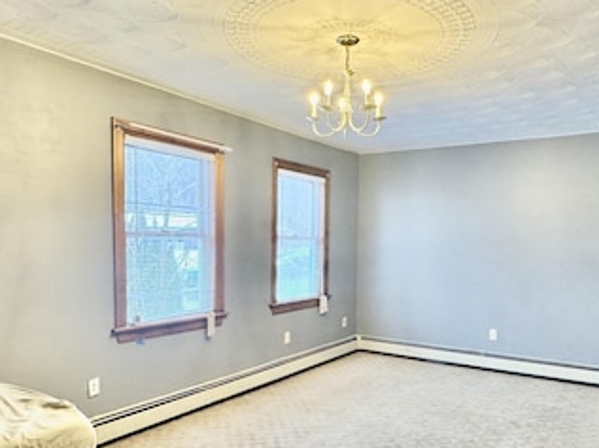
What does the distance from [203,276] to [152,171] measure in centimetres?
90

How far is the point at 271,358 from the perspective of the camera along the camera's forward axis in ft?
15.5

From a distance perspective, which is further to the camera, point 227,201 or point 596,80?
point 227,201

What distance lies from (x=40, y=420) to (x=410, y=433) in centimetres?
236

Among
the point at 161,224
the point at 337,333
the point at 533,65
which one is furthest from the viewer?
the point at 337,333

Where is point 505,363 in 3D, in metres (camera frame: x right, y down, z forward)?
(2.14, 1.46, 5.01)

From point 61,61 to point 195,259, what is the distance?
63.1 inches

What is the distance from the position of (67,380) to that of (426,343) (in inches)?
147

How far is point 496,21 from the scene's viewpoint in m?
2.45

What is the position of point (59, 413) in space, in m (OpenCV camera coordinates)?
(-1.05, 0.84, 2.25)

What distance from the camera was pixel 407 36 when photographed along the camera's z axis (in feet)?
8.72

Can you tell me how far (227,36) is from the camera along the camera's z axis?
9.14 feet

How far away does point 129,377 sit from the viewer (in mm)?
3484

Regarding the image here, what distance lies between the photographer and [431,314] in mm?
5499

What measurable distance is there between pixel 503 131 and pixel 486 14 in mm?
2608

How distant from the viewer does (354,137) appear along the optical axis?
524cm

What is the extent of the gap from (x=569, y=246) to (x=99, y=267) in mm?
4125

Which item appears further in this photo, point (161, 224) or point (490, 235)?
point (490, 235)

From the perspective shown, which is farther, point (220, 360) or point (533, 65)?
point (220, 360)

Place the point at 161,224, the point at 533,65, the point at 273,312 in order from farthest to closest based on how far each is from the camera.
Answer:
1. the point at 273,312
2. the point at 161,224
3. the point at 533,65

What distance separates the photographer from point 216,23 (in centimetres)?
263

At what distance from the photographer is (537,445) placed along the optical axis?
3.17 metres

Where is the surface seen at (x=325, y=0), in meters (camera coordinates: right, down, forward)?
(0.13, -0.96, 2.32)
